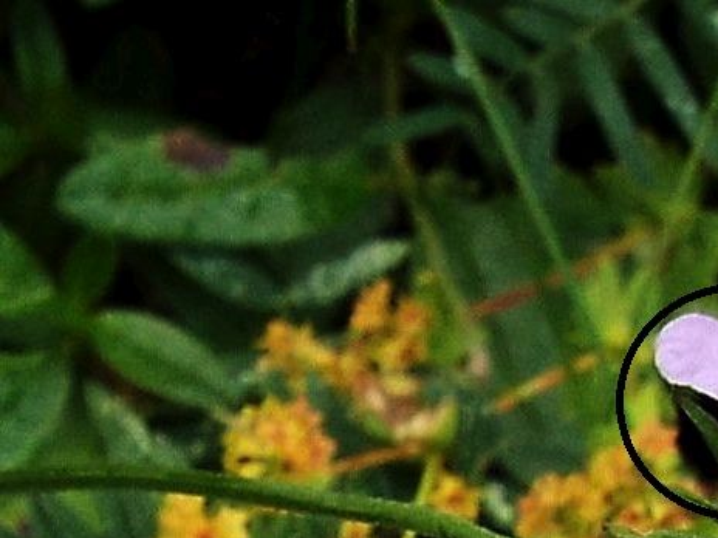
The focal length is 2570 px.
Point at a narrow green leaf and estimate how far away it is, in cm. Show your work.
Pixel: (209, 194)
Endpoints: (61, 190), (364, 197)
Size in pixels = √((364 − 61)² + (197 − 190)²) = 303 px
Actual size ≈ 1.7 cm
Distance = focal length × actual size / size in pixels = 2570 × 1.7 / 303 = 14.4 cm
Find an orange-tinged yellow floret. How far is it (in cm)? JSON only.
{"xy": [602, 500], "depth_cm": 13.6}
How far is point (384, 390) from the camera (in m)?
0.143
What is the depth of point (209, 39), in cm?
16.1
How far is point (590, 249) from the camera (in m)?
0.156
